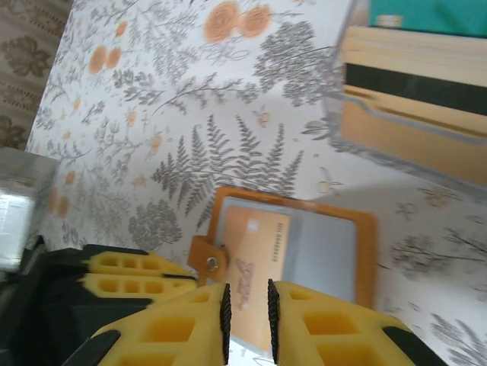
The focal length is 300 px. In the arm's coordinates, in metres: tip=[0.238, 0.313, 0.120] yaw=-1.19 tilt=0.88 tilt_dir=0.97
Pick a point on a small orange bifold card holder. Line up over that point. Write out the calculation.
Small orange bifold card holder: pixel (264, 236)
Going straight down, the gripper lands at: (341, 278)
Offset right in the image: about -0.048 m
Offset up in the image: about 0.027 m
Image right, in the arm's axes = (cos(yaw), sin(yaw)) = (cos(-1.19), sin(-1.19)) = (0.372, -0.928)
Image up, in the arm's axes = (-sin(yaw), cos(yaw)) = (0.928, 0.372)
Move = offset right * image right + offset up * image up = -0.048 * (0.372, -0.928) + 0.027 * (0.928, 0.372) = (0.007, 0.055) m
New position = tip + move = (0.238, 0.313) + (0.007, 0.055) = (0.245, 0.368) m
Distance to move = sqrt(0.007^2 + 0.055^2) = 0.055 m
Already lined up (within 0.02 m)? 0.055 >= 0.02, so no
